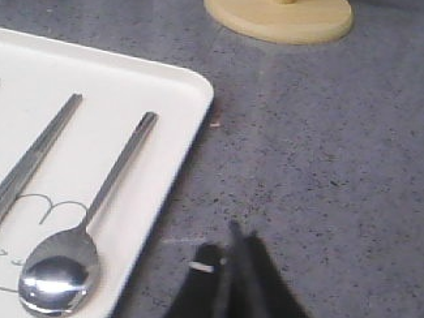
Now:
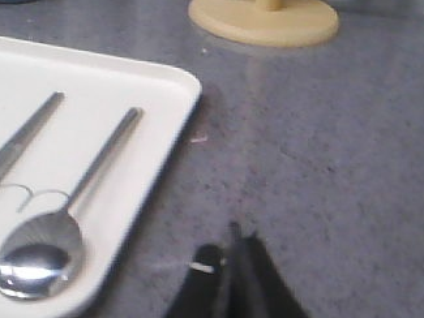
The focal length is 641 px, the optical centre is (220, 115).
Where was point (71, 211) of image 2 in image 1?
[88, 228]
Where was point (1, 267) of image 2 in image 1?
[26, 281]
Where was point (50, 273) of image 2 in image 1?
[70, 287]
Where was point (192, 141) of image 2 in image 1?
[203, 149]
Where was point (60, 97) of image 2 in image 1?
[79, 98]
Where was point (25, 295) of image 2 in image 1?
[47, 310]
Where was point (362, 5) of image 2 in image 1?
out of view
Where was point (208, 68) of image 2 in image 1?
[221, 67]
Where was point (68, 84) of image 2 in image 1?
[87, 84]
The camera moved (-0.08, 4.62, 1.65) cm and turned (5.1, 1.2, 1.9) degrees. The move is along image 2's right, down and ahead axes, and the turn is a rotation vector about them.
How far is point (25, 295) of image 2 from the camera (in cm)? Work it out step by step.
In image 1: (47, 310)
Lens distortion: small
With the camera's turn undone = (47, 310) rotated by (-5.1, -1.2, -1.9) degrees = (34, 382)
Disparity in y = 382 − 295 = 87 px
Pixels from centre = 382 − 115 = 267 px
Depth = (focal length × move down − pixels from centre × move ahead) ÷ disparity = (641 × 4.62 − 267 × 1.65) ÷ 87 = (2961.42 − 440.55) ÷ 87 = 2520.87 ÷ 87 = 29.0 cm
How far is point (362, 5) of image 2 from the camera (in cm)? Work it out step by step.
In image 1: out of view, so can't triangulate
Estimated depth ≈ 70.1 cm
